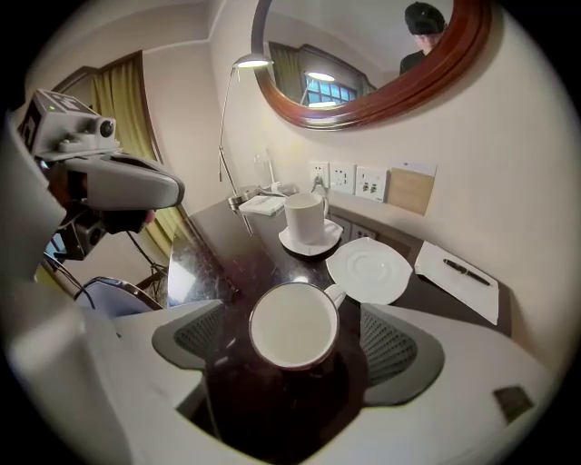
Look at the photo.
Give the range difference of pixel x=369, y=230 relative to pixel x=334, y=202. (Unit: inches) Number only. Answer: -5.4
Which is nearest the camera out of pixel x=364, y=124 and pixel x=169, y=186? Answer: pixel x=169, y=186
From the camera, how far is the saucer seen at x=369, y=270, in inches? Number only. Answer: 8.9
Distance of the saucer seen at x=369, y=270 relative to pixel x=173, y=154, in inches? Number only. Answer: 56.3
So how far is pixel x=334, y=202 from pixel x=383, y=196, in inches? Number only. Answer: 7.1
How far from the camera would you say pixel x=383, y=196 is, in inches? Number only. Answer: 12.2
